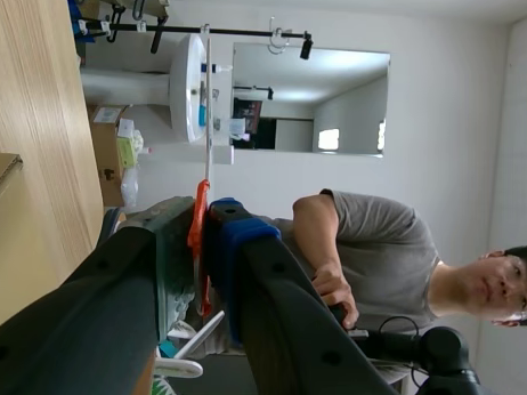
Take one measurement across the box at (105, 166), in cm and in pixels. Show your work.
True size ≈ 49.3 cm
Opposite edges: (105, 106), (105, 207)
Size in the image = 207 - 106 = 101 px
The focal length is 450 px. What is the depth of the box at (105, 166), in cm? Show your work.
Depth = focal length * true size / size in the image = 450 * 49.3 / 101 = 219.7 cm
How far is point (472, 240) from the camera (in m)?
2.604
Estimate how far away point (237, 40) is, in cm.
252.6
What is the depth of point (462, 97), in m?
2.518
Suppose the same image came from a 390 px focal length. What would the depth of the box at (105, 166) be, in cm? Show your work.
Depth = focal length * true size / size in the image = 390 * 49.3 / 101 = 190.4 cm
